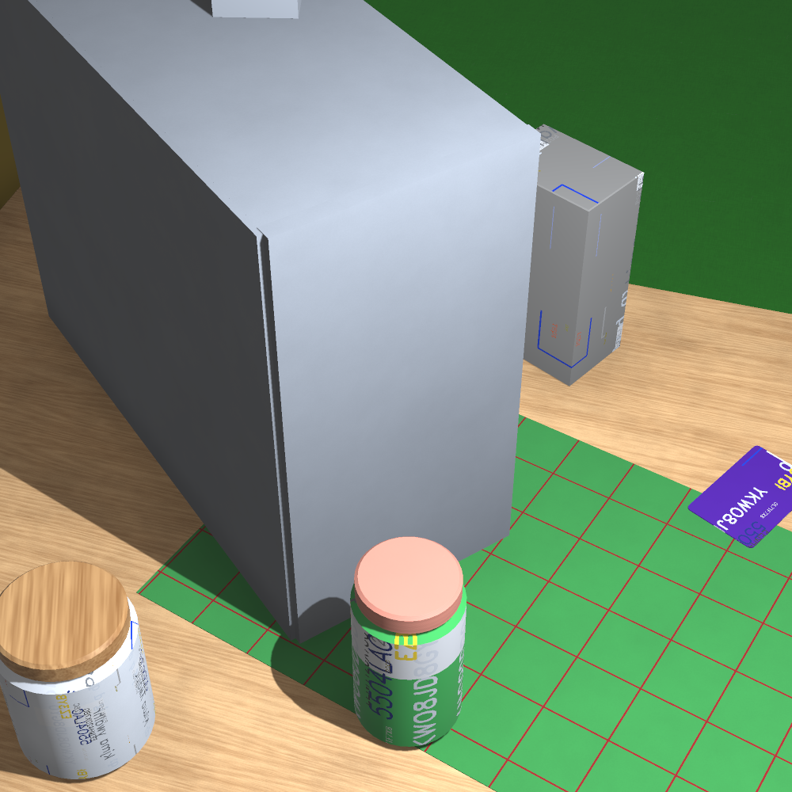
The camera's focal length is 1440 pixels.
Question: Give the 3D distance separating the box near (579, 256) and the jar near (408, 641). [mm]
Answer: 343 millimetres

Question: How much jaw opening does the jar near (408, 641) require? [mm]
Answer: 64 millimetres

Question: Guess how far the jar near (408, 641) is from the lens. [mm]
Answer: 790 millimetres

